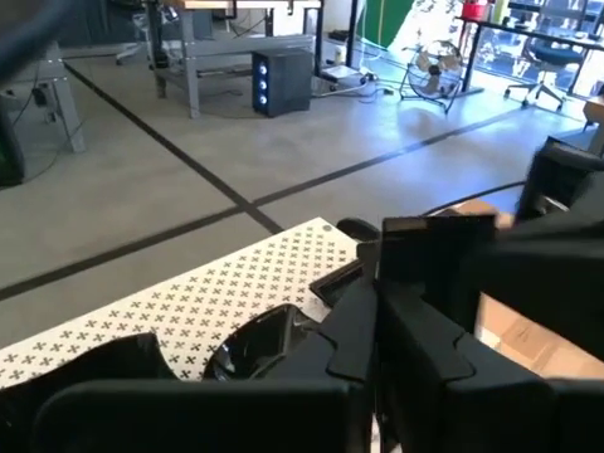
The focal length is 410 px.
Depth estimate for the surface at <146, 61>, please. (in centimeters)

~439.1 cm

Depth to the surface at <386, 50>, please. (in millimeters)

~4603 mm

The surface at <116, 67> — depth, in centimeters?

~416.1 cm

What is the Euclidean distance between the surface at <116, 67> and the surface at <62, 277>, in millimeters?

~3128 mm

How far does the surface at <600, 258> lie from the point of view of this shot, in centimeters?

~11.6 cm

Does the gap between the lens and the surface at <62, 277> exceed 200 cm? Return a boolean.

False

